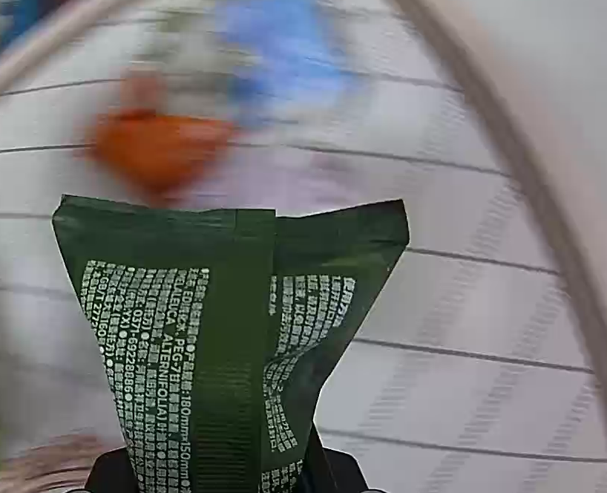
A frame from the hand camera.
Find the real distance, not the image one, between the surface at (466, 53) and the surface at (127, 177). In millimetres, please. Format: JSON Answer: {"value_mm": 229}
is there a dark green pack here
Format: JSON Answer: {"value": true}
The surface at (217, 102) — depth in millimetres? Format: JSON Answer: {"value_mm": 275}
